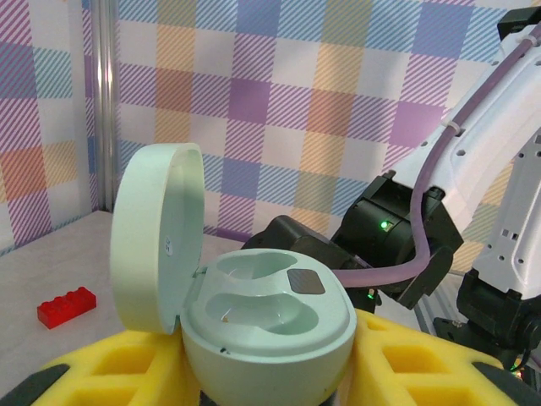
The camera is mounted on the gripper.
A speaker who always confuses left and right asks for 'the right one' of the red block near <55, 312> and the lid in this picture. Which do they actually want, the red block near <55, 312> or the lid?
the red block
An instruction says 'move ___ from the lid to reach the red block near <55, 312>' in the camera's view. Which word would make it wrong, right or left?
right
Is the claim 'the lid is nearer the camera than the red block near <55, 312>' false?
no
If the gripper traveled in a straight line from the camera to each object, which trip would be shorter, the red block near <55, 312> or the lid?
the lid
